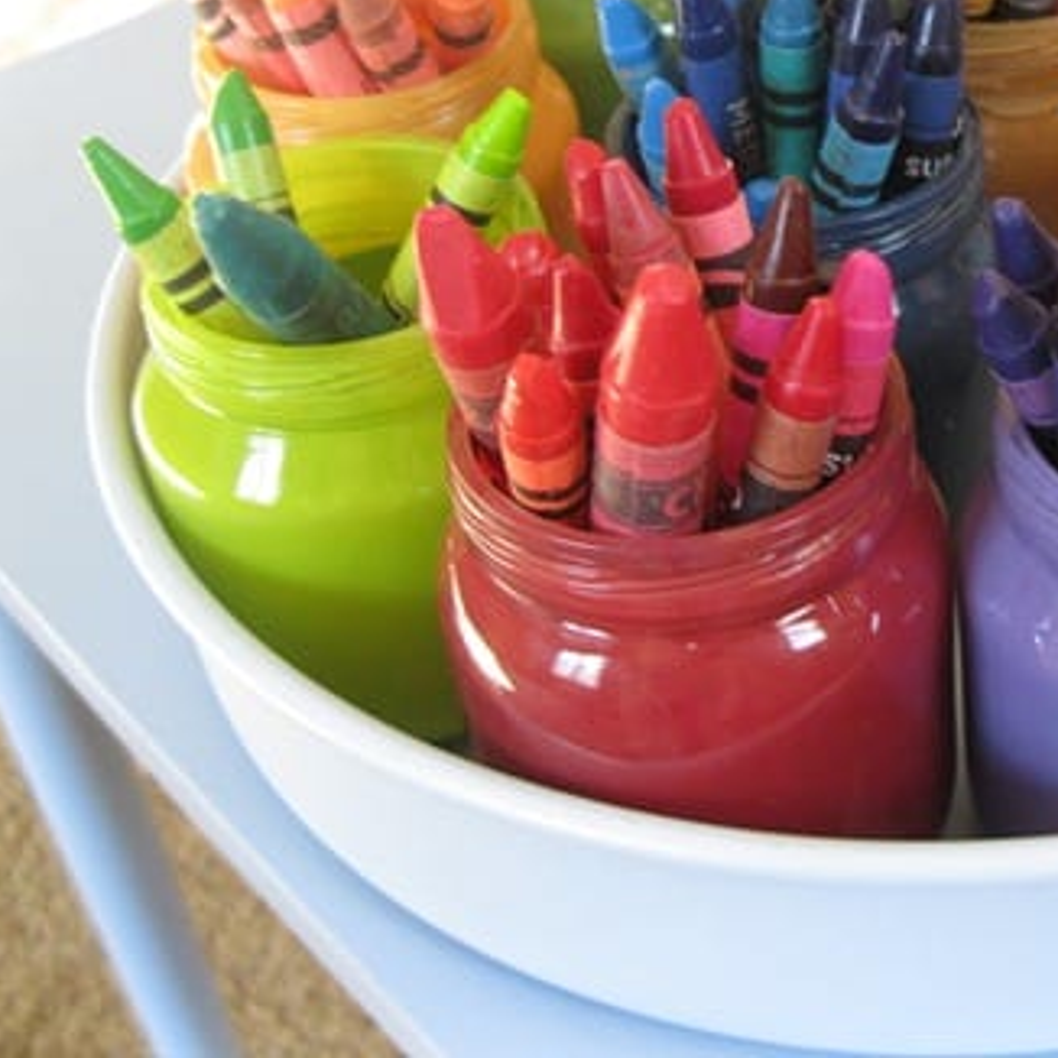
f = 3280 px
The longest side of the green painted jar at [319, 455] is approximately 0.076 m.
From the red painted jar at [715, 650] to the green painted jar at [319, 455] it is 0.069 m.
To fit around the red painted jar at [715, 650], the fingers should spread 0.063 m.
